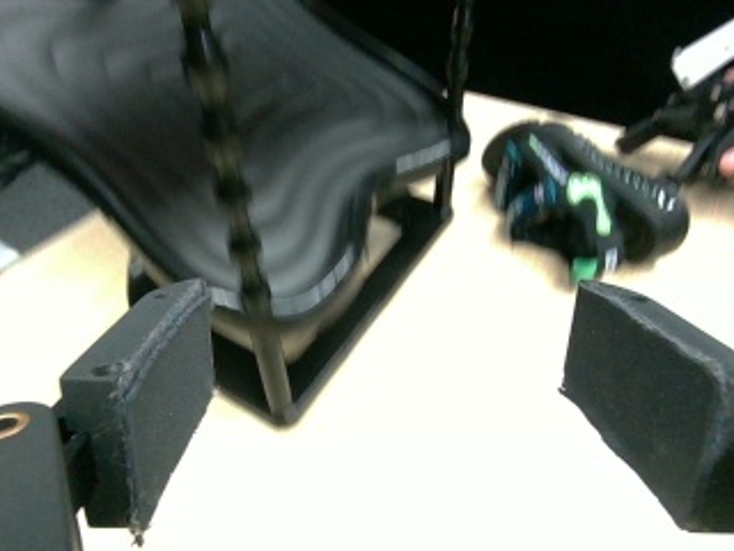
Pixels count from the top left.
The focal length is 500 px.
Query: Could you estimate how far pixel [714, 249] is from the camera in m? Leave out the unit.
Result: 0.451
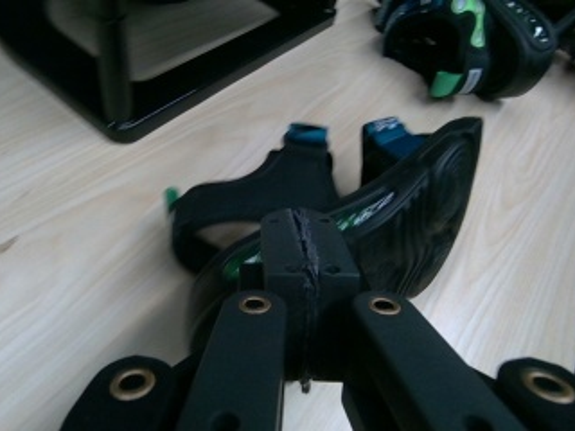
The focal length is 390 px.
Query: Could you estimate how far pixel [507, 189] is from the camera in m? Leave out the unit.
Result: 0.308
